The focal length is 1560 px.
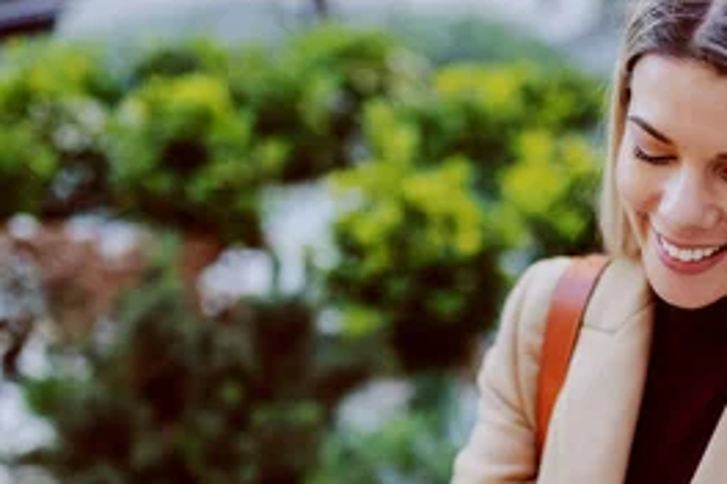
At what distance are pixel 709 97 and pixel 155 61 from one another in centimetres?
745

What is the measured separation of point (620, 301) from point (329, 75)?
683cm

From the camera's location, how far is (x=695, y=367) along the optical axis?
7.02 ft

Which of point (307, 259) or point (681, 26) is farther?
point (307, 259)

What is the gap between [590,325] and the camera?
7.23 ft

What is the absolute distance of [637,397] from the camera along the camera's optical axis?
2124mm

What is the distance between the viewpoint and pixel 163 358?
5226 mm

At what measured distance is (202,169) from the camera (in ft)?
24.2

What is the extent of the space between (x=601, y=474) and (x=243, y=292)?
383cm

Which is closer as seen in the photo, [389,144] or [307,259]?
[307,259]

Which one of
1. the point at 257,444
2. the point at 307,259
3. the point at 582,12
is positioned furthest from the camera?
the point at 582,12

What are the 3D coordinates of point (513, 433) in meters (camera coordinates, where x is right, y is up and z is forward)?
(0.22, -0.28, 2.28)

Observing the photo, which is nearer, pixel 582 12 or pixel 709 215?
pixel 709 215

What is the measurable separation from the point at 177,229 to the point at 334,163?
5.71 feet

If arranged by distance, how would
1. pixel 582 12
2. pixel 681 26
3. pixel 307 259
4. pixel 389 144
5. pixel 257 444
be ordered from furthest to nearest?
pixel 582 12 > pixel 389 144 > pixel 307 259 > pixel 257 444 > pixel 681 26

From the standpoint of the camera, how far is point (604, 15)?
45.3 feet

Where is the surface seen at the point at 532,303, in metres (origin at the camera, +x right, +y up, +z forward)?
(0.25, -0.09, 2.30)

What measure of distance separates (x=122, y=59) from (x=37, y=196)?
197 cm

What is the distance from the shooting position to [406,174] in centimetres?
684

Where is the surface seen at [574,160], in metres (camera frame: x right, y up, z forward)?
(0.93, 0.36, 6.90)

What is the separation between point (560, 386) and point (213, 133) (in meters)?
5.34

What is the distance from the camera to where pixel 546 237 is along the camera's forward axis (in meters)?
6.46

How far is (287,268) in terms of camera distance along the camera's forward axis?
7.57 m
